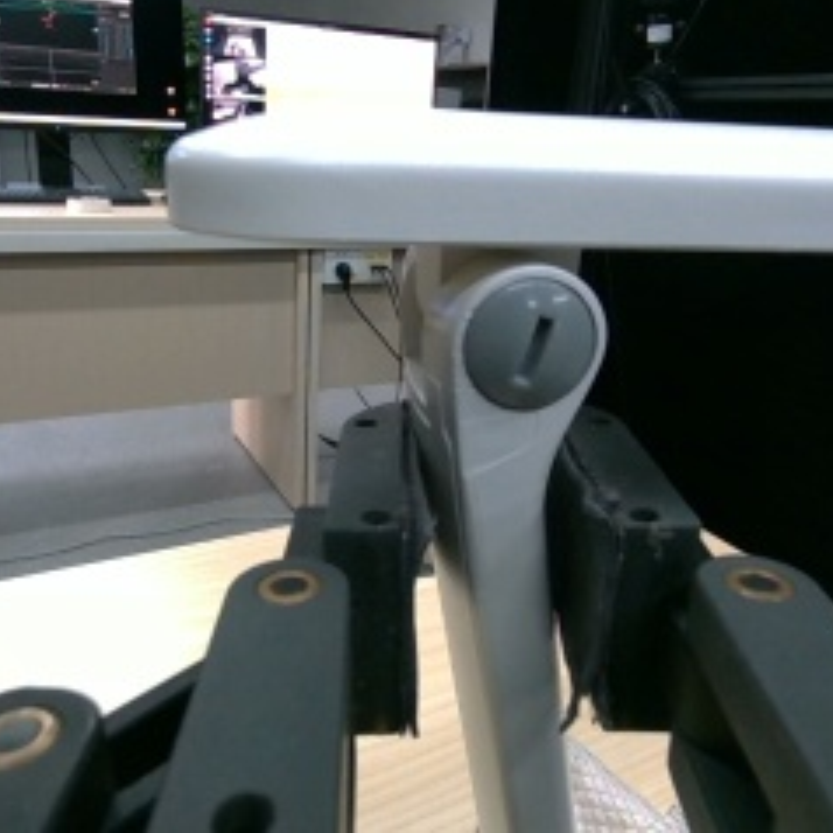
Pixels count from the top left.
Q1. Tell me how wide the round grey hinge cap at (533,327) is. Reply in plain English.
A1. The real-world width of the round grey hinge cap at (533,327) is close to 1.4 centimetres.

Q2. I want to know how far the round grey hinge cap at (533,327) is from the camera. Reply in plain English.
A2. Relative to the camera, the round grey hinge cap at (533,327) sits at a depth of 7.6 centimetres.

